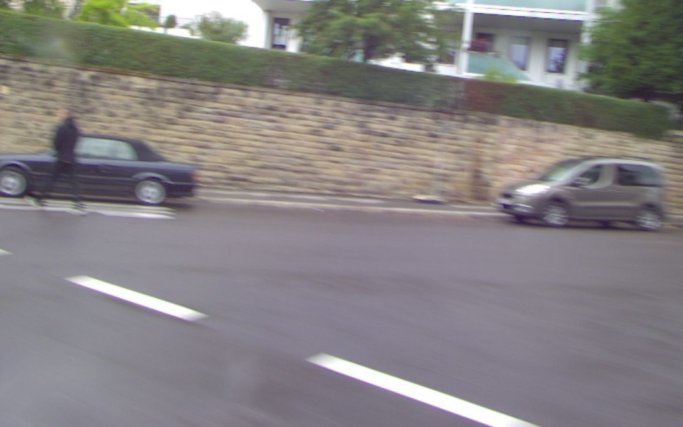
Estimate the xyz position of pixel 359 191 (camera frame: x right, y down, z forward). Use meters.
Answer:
(0.54, -0.66, 18.97)

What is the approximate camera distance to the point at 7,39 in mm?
16860

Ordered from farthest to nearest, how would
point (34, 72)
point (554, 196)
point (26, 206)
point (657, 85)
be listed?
point (657, 85) → point (34, 72) → point (554, 196) → point (26, 206)

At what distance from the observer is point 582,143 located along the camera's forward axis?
813 inches

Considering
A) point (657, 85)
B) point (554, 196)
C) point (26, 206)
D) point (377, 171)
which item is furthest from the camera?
point (657, 85)

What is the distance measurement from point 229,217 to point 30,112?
8.00 m

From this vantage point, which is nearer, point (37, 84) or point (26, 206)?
point (26, 206)

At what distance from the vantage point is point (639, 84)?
21658 mm

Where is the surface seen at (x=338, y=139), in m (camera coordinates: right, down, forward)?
(-0.09, -2.14, 18.76)

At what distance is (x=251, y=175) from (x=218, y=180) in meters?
0.94

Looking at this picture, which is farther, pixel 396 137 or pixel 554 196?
pixel 396 137

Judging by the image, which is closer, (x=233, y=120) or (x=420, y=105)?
(x=233, y=120)

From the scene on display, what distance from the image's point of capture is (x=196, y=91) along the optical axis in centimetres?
1780

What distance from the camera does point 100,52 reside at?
1743cm

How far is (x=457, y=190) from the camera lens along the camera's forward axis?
64.6 feet

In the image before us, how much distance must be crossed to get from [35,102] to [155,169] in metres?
6.18

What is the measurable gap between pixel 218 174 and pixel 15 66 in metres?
5.95

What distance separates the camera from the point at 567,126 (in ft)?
67.1

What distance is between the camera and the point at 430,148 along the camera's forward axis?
63.9 ft

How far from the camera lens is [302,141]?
18.5 m

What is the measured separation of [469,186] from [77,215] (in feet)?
41.3

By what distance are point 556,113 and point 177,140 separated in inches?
484

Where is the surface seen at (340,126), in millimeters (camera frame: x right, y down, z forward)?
(-28, -2551, 18787)
